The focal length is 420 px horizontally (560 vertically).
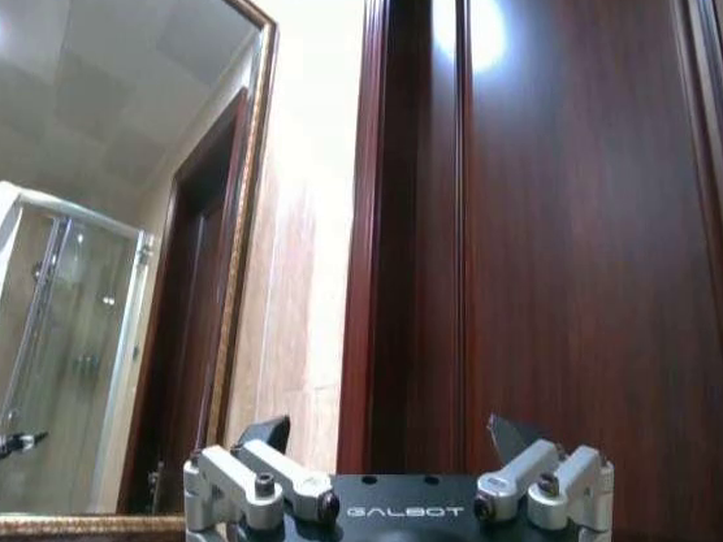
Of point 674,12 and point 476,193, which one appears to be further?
point 476,193

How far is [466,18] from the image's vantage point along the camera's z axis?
90.9 centimetres

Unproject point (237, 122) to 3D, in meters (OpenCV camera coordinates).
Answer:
(-0.422, -0.378, 1.458)

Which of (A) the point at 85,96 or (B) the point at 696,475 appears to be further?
(A) the point at 85,96

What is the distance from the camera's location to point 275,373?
1000 mm

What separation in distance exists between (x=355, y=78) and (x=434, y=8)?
22.0 centimetres

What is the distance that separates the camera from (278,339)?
102.2 cm

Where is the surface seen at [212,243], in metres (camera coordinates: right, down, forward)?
(-0.589, -0.080, 1.688)

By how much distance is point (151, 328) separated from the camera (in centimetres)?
170.0

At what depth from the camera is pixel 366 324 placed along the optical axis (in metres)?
0.775

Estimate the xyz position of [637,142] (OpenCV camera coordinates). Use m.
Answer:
(0.383, -0.133, 0.577)

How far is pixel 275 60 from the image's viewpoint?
1235 mm

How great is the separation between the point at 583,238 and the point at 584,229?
11 mm

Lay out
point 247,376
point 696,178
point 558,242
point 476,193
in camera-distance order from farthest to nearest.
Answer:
point 247,376, point 476,193, point 558,242, point 696,178

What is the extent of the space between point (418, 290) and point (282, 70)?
739 mm

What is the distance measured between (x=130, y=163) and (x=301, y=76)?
43.84 inches

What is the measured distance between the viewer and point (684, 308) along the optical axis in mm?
487

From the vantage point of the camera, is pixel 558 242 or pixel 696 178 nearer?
pixel 696 178

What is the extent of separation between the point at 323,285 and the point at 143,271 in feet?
4.705

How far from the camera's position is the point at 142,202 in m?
2.224

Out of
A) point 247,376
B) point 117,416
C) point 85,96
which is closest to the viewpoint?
point 247,376

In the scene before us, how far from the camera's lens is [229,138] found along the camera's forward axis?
5.078 ft

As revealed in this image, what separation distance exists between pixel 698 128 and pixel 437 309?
0.429 meters
